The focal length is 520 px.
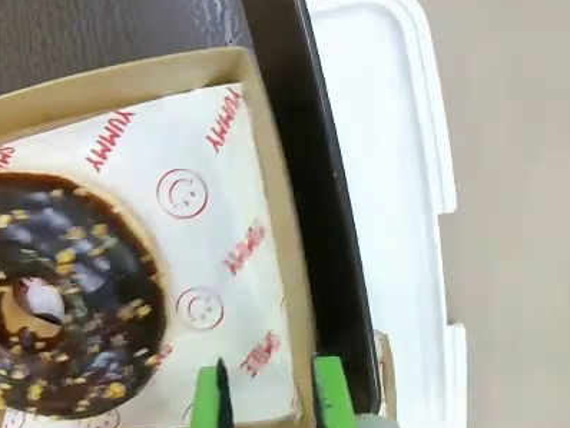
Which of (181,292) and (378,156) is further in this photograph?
(378,156)

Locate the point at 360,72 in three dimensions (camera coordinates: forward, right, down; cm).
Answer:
(36.5, 5.5, -10.2)

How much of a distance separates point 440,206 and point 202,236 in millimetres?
266

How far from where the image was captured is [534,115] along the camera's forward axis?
38.8 cm

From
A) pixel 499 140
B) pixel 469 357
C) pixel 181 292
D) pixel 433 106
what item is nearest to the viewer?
pixel 181 292

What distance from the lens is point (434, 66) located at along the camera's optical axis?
0.353 metres

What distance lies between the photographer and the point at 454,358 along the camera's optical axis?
0.416m

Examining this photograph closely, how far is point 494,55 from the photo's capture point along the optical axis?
37.4cm

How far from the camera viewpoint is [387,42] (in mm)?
357

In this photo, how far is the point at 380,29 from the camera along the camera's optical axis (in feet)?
1.157

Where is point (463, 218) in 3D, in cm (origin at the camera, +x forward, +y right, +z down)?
(40.8, 14.6, 0.2)

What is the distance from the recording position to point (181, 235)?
154mm

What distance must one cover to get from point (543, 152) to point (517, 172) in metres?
0.030

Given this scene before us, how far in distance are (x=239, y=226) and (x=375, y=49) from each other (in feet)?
0.827

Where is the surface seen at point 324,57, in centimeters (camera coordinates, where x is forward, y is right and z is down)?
(36.0, 3.0, -11.1)

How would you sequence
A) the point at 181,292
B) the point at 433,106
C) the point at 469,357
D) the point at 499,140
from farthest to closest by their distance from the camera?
the point at 469,357
the point at 499,140
the point at 433,106
the point at 181,292

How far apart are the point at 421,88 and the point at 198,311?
0.265 meters

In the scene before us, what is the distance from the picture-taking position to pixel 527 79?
0.380 m

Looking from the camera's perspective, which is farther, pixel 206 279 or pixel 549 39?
pixel 549 39

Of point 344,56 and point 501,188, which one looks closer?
point 344,56

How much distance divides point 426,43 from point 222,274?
26.4 centimetres

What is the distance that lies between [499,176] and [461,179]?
0.111ft

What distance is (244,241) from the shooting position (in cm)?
15.5
